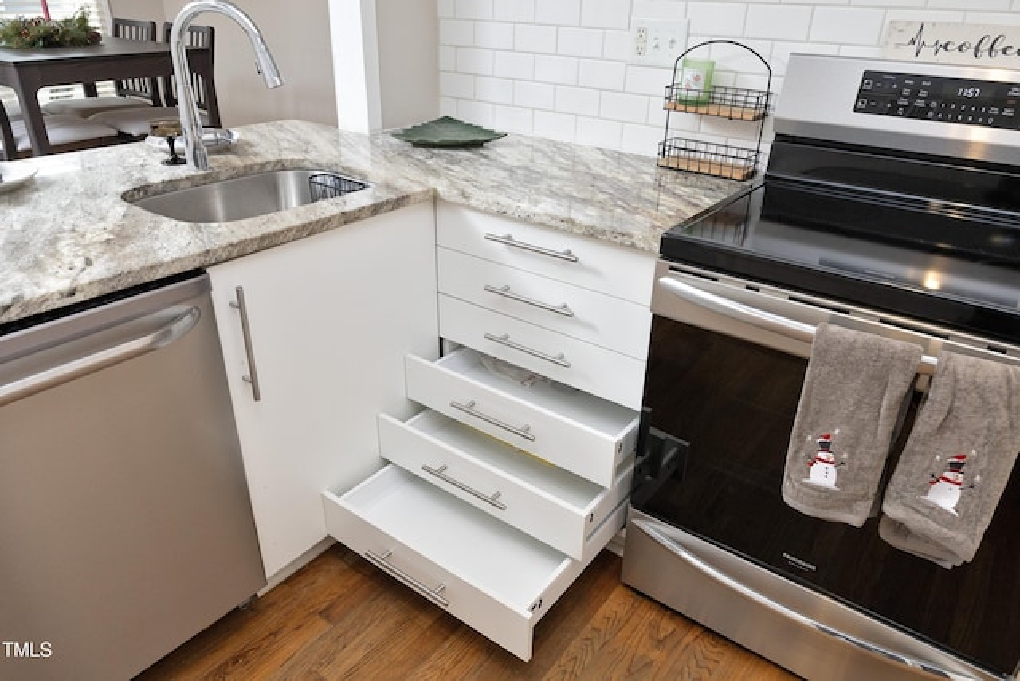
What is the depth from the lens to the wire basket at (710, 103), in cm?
168.5
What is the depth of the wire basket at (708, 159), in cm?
175.0
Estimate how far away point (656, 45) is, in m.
1.786
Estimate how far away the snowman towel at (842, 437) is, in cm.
109.4
